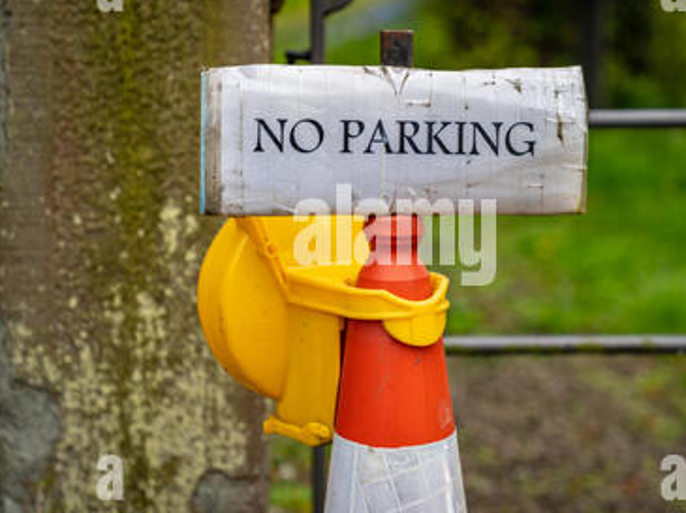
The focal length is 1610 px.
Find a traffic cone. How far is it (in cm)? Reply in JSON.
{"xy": [393, 401], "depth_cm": 182.4}
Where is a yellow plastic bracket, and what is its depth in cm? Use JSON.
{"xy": [297, 314], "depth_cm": 192.3}
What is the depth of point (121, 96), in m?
2.315
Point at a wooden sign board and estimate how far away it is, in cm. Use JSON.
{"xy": [393, 138], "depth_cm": 173.3}
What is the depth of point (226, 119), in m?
1.715
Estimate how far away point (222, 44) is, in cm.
231.7
